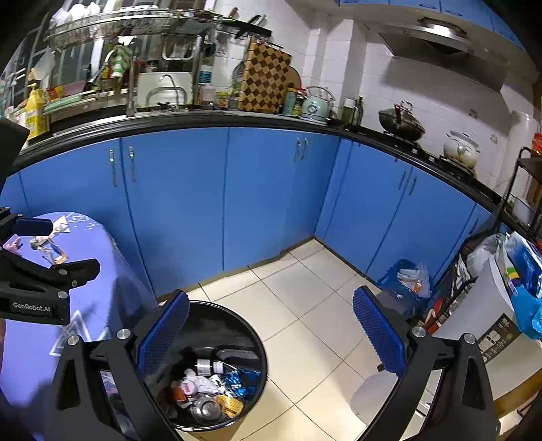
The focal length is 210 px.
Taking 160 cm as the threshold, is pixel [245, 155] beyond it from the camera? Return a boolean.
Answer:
False
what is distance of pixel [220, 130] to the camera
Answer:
About 62.3 cm.
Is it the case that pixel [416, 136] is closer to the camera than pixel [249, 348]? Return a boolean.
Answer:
False
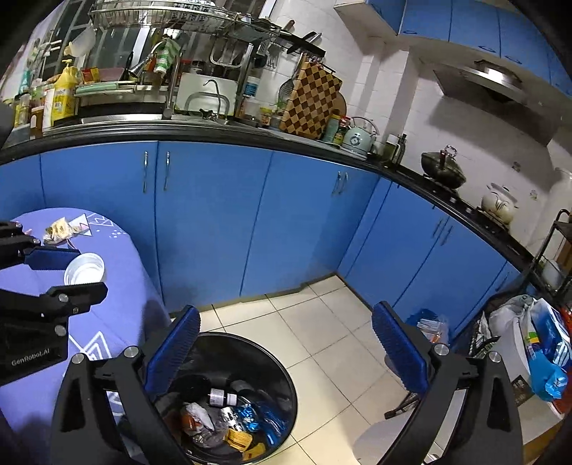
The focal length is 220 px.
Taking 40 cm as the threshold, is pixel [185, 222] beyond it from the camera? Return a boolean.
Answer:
True
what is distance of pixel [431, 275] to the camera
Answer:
About 90.5 cm.
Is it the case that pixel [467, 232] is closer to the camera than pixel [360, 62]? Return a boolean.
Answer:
True
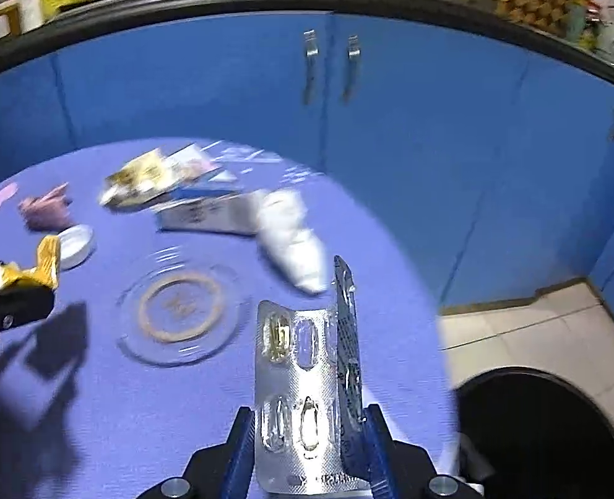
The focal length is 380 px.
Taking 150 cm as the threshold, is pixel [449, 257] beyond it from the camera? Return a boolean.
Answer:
False
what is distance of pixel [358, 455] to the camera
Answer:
About 11.0 cm.
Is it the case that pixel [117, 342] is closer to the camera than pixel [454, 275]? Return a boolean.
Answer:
True
